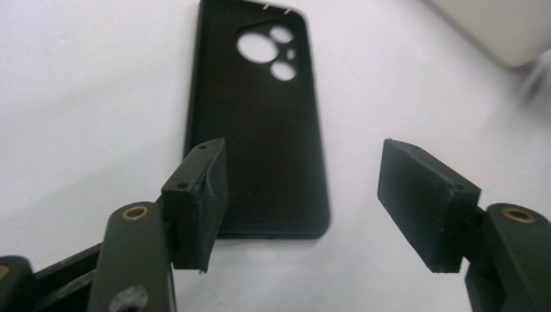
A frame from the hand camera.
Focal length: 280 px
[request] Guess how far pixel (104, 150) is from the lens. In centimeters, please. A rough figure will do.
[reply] 14
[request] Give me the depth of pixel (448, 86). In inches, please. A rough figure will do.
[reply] 10
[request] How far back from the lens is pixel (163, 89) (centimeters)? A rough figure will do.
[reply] 16
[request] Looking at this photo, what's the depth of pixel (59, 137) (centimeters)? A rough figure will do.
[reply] 14
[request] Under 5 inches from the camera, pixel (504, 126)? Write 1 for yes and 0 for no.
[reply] 0
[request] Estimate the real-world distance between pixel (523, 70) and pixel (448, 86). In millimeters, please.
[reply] 123
